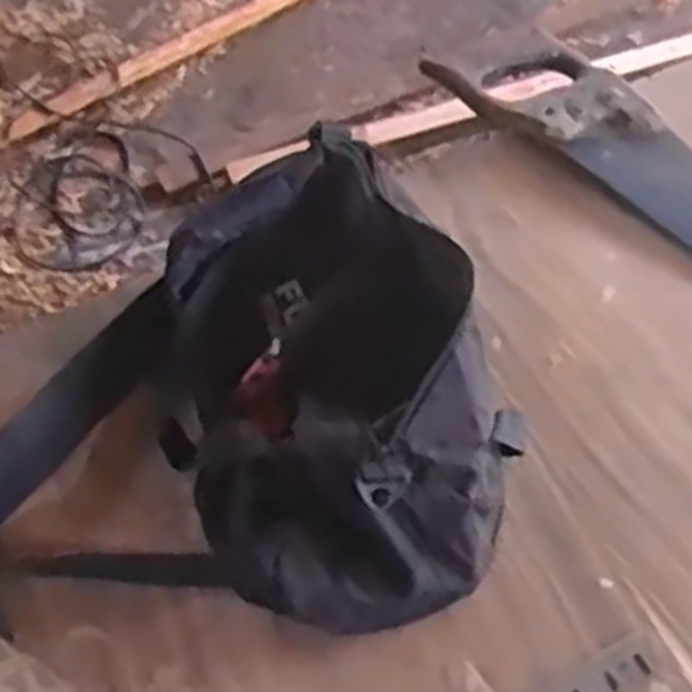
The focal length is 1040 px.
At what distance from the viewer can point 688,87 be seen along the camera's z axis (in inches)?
39.11

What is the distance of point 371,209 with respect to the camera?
84.6 centimetres

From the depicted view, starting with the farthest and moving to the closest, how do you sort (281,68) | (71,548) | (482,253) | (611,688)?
(281,68) > (482,253) > (71,548) > (611,688)

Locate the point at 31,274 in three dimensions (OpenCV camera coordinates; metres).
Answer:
(-0.547, -0.125, 1.809)

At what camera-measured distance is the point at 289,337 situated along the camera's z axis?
846mm

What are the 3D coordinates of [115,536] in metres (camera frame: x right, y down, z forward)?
(-0.181, 0.148, 0.823)

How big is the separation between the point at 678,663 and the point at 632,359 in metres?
0.249

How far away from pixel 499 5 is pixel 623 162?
1.277m

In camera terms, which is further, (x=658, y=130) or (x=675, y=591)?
(x=658, y=130)

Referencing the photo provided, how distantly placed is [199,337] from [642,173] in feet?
1.465

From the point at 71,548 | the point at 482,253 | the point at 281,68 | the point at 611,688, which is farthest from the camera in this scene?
the point at 281,68

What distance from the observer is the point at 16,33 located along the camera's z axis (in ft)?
6.743

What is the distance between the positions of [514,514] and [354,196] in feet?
0.927

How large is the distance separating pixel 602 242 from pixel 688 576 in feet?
0.999

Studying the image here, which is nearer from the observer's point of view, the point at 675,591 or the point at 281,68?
the point at 675,591

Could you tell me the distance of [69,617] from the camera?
2.523ft

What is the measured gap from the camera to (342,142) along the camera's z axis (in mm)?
844

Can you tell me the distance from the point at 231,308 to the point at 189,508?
0.163m

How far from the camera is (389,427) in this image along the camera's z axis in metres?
0.747

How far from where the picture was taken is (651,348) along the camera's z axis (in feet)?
2.900

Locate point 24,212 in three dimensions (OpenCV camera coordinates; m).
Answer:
(-0.578, -0.241, 1.864)

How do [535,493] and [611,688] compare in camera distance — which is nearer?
[611,688]

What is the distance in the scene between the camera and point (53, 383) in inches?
33.35
